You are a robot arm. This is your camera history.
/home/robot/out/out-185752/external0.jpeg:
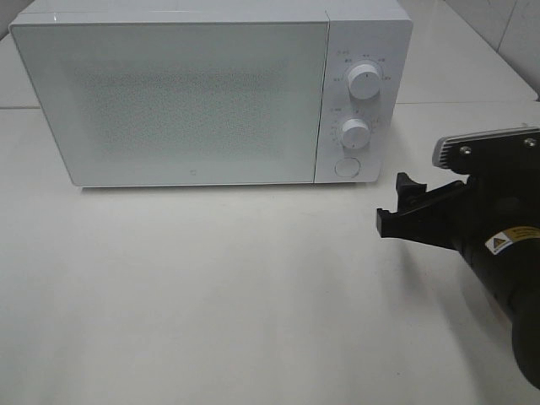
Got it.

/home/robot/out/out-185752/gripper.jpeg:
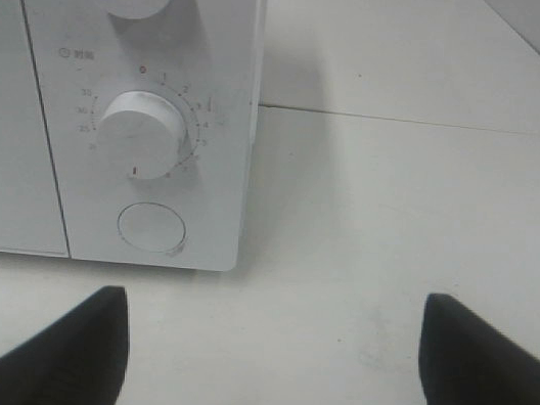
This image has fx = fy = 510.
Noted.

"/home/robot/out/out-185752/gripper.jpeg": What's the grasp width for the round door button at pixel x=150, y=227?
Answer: 3.5 cm.
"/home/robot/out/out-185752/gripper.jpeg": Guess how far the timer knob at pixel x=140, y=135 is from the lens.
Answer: 22.2 cm.
